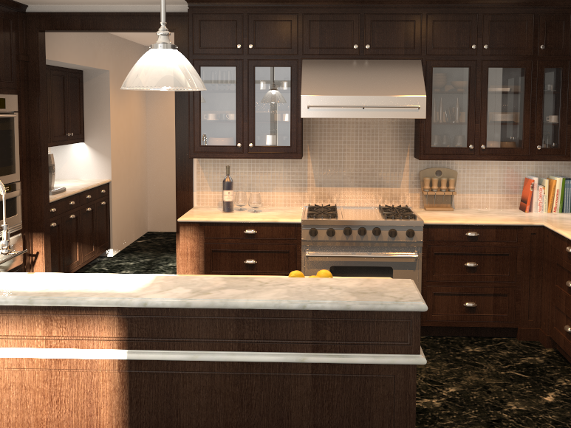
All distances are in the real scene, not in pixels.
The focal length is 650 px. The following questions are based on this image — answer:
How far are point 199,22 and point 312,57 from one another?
0.94 metres

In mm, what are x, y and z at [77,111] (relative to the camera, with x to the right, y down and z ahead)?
(-2343, -1153, 7330)

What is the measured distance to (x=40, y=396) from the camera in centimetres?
236

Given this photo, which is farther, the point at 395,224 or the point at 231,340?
the point at 395,224

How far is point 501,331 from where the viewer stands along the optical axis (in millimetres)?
5051

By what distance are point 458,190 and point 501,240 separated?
704 millimetres

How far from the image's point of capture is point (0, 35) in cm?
502

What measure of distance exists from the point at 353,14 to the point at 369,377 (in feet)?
11.2

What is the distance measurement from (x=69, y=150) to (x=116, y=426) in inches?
227

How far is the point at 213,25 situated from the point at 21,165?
199cm

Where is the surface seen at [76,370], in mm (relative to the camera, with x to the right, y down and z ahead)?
(-722, 537, 2328)

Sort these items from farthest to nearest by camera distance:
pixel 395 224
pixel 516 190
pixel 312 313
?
pixel 516 190 → pixel 395 224 → pixel 312 313

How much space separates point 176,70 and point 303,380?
118 cm

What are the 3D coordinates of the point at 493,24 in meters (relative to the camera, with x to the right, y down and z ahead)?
(1.62, -1.47, 4.93)

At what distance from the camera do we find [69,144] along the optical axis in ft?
23.4

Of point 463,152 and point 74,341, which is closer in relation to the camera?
point 74,341

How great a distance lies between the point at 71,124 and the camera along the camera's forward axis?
23.5 feet

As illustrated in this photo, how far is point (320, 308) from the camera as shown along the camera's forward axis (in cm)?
223

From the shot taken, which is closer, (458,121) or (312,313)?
(312,313)

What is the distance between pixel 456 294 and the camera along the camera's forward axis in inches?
196

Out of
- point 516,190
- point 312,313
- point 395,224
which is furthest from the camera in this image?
point 516,190

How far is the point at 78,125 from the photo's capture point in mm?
7388

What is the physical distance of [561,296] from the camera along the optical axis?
14.9 feet
